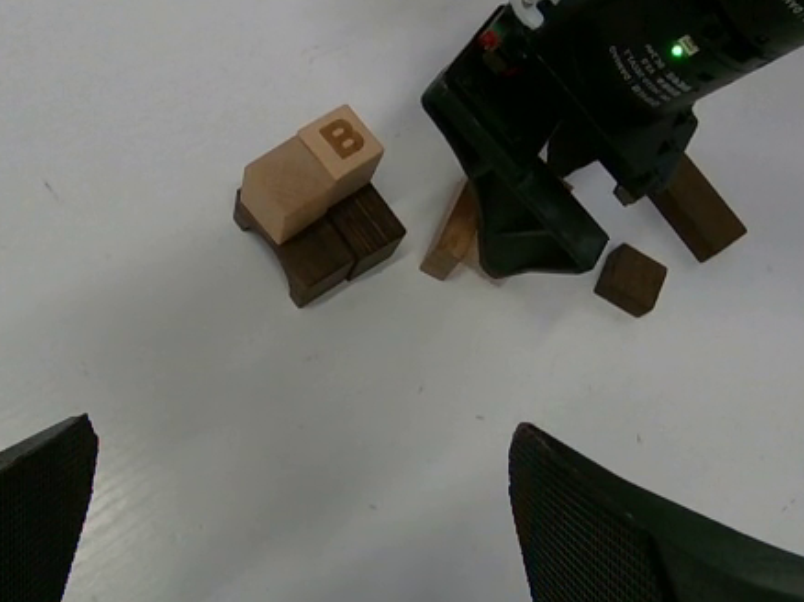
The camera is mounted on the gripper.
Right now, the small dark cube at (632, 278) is 0.301 m from the gripper tips.
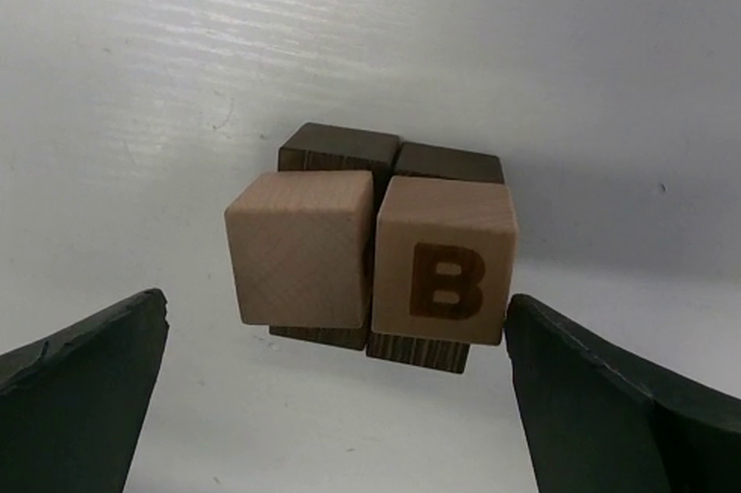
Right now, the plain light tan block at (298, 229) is 0.027 m from the gripper tips.
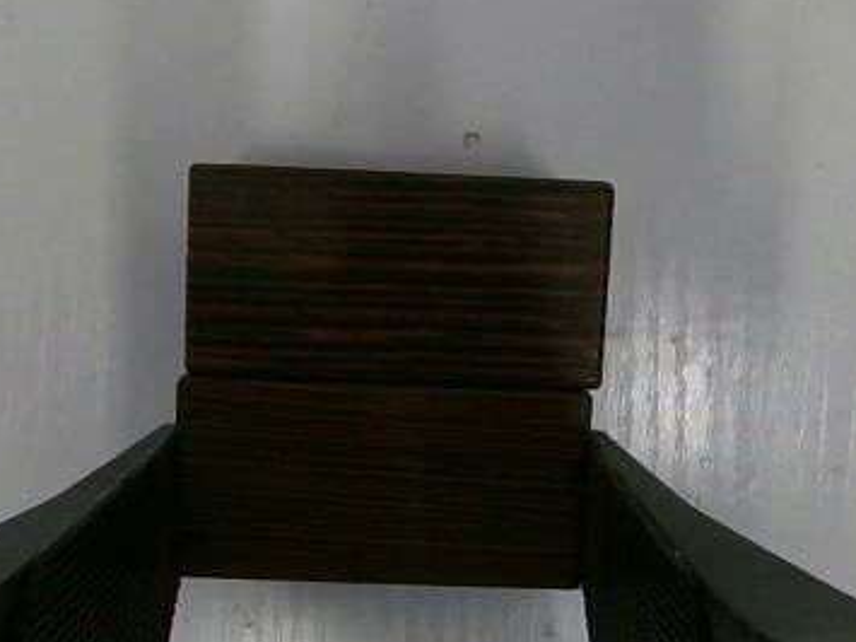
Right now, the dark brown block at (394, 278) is 0.031 m from the gripper tips.
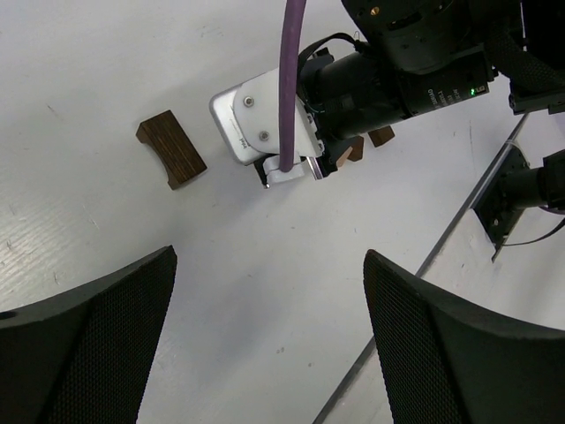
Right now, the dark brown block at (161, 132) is 0.190 m from the gripper tips.
